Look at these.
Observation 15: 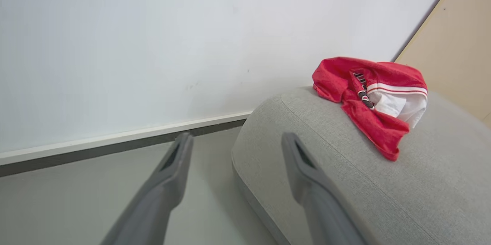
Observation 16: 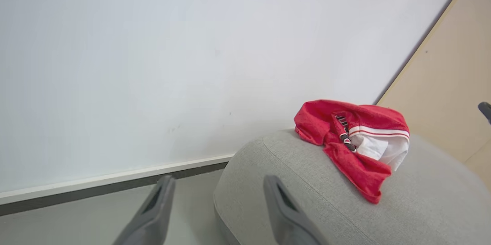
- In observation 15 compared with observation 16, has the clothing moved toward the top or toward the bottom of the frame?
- Toward the top.
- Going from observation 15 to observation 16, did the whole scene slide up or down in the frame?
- Down.
